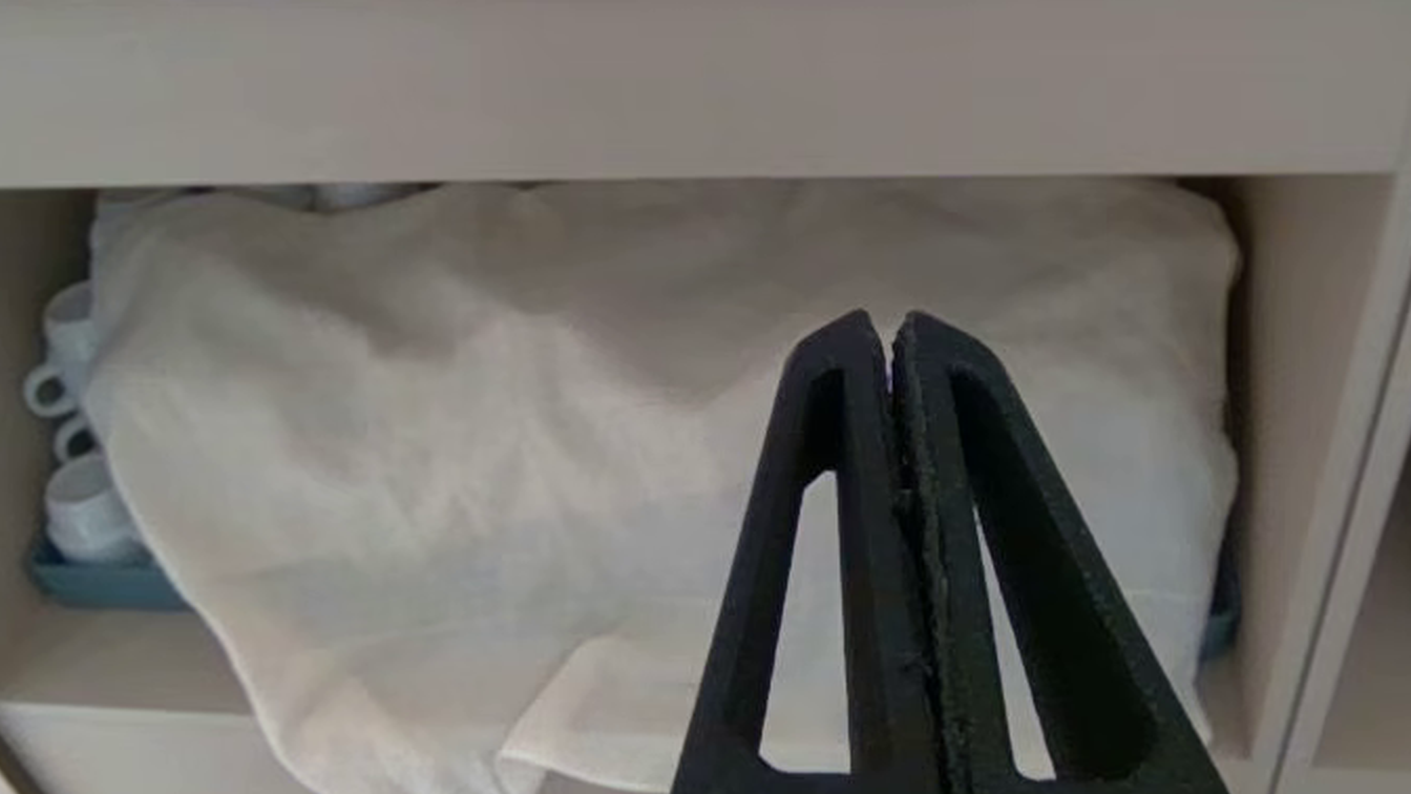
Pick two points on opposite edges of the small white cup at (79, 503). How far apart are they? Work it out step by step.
Physical size ≈ 7.2 cm
Edges: (62, 466), (107, 563)
Size in pixels = √((107 − 62)² + (563 − 466)²) = 107 px
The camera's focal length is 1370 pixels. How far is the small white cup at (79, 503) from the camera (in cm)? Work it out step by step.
Depth = focal length × physical size / size in pixels = 1370 × 7.2 / 107 = 92.2 cm
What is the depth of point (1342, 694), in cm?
80.0
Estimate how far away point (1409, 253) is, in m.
0.540
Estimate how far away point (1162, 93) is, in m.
0.503
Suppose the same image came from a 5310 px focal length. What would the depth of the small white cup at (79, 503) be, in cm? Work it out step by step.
Depth = focal length × physical size / size in pixels = 5310 × 7.2 / 107 = 357.3 cm
